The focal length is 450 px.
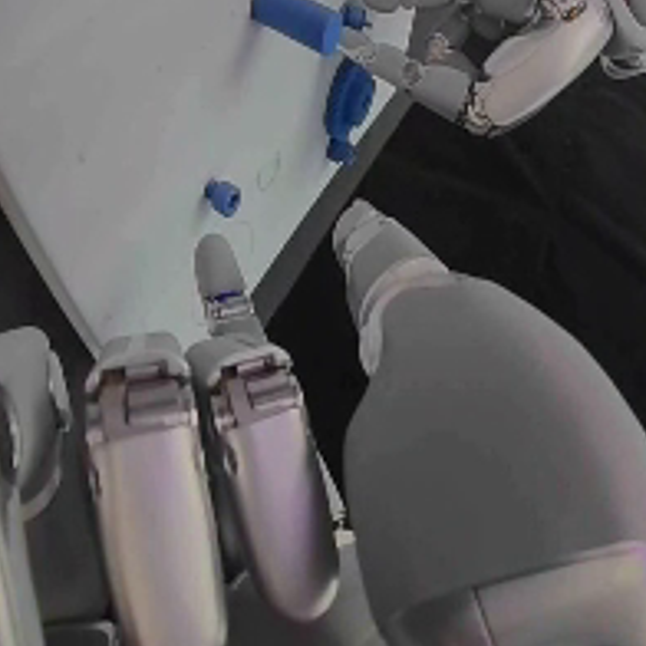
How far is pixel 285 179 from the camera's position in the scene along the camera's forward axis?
0.976 ft

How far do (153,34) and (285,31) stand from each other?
0.186ft

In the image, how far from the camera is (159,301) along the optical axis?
202 millimetres

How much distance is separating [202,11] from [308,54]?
4.06 inches

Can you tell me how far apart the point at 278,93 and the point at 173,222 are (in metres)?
0.086

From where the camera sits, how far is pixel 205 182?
0.200 m

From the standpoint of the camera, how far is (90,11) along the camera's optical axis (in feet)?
0.377

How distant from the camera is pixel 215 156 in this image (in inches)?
7.71

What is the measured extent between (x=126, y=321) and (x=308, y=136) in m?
0.175

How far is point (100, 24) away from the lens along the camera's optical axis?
0.381 feet

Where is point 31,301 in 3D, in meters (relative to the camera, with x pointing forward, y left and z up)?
(0.153, 0.113, 0.005)

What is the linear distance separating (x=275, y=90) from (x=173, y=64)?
0.083 metres

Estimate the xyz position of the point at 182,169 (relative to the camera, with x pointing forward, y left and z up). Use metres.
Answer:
(0.178, 0.059, 0.051)

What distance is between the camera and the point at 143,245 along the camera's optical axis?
17.2cm

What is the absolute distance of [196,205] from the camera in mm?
199

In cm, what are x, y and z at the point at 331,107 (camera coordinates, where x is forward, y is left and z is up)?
(30.9, -0.5, 12.5)

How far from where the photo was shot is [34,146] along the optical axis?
109 mm
